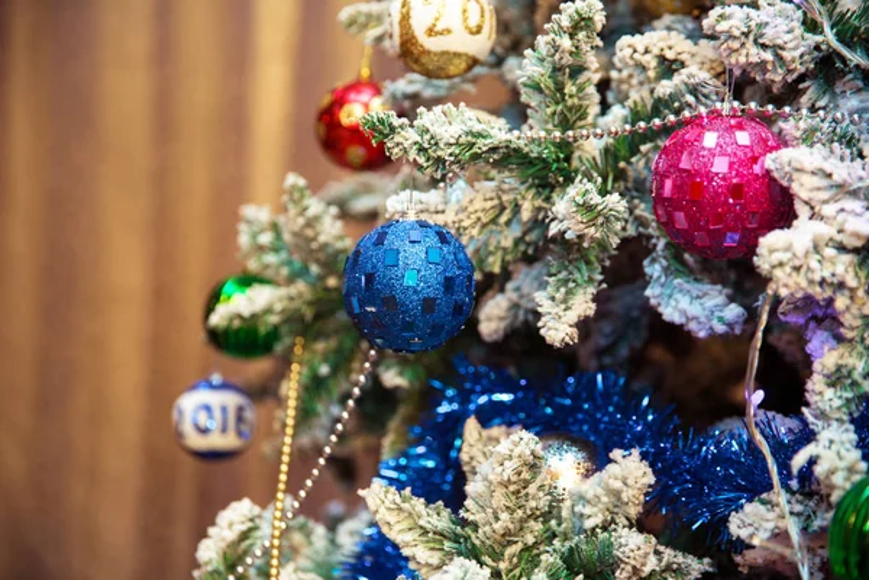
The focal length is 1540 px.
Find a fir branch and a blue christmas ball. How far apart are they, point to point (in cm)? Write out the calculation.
Fir branch: at (467, 145), depth ≈ 87.6 cm
Blue christmas ball: at (409, 286), depth ≈ 85.9 cm
Gap across the image ≈ 8.7 cm
Depth gap = 87.6 - 85.9 = 1.7 cm
Straight-line distance = √(gap across the image² + depth gap²) = √(8.7² + 1.7²) = 8.9 cm
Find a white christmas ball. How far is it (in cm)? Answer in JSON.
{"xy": [215, 419], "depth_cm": 116.7}
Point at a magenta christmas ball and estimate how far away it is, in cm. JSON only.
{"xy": [719, 187], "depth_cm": 83.4}
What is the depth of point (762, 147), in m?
0.841
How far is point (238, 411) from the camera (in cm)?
118.2
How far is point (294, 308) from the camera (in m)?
1.106
